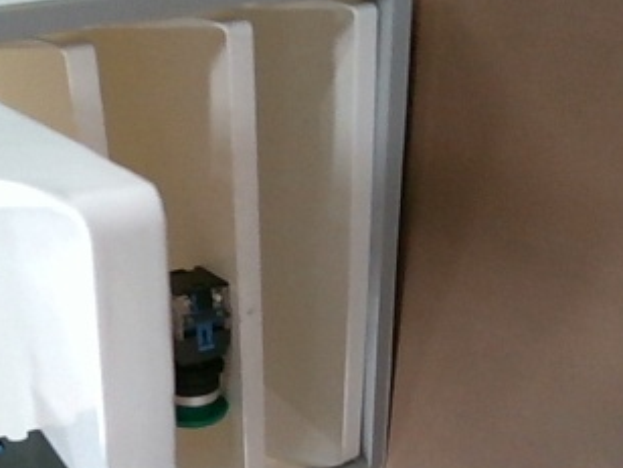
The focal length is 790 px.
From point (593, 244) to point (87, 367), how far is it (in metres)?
0.242

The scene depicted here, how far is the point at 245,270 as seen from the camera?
1.200 ft

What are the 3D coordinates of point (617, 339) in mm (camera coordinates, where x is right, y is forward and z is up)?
(116, 315, -41)

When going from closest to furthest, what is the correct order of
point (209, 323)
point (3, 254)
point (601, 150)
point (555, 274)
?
point (3, 254), point (601, 150), point (555, 274), point (209, 323)

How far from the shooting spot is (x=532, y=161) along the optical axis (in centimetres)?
33.3

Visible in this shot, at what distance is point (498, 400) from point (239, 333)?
0.125m

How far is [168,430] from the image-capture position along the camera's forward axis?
0.125 metres

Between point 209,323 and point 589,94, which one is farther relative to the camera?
point 209,323

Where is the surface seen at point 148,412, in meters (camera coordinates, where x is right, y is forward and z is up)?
(-0.026, 0.123, -0.029)

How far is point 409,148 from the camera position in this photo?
0.391 metres

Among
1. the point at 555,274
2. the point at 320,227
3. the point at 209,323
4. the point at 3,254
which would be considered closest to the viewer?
the point at 3,254

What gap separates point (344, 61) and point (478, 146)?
0.239 feet

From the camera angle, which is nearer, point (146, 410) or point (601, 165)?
point (146, 410)

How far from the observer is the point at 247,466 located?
40.2cm

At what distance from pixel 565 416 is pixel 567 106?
0.418ft

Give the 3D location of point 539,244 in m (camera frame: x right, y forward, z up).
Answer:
(0.092, 0.338, -0.005)

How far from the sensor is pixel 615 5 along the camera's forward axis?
29.5cm

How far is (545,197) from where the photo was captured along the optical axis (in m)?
0.332

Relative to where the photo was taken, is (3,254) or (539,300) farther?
(539,300)

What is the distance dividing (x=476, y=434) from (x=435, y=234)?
0.100m

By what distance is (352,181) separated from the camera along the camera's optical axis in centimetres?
39.0

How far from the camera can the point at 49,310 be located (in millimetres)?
193

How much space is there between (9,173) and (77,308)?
0.080 feet
